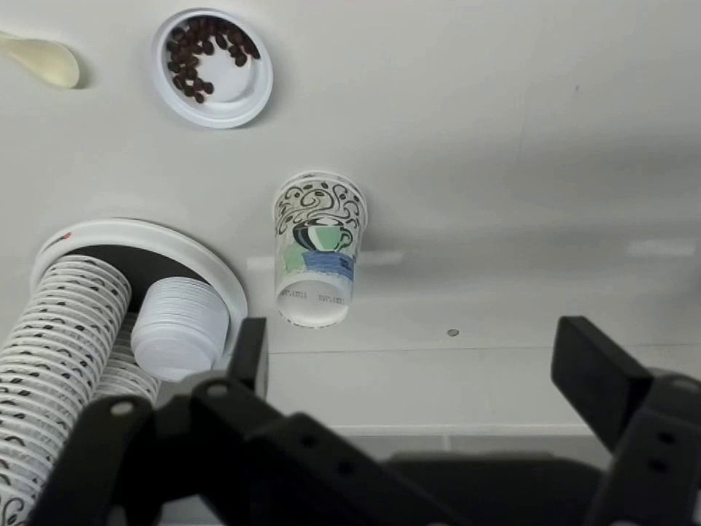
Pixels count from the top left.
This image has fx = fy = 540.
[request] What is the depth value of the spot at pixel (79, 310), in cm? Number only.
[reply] 47.8
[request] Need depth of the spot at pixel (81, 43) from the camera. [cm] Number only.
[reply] 40.3
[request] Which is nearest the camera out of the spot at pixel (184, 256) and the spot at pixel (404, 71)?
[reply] spot at pixel (404, 71)
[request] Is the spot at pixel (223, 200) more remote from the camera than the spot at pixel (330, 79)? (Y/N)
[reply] Y.
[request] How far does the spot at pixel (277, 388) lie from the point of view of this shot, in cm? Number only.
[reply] 65.6
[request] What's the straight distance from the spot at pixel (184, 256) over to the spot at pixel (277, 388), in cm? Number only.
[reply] 22.9
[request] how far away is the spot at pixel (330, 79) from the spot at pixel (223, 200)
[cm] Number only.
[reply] 15.8
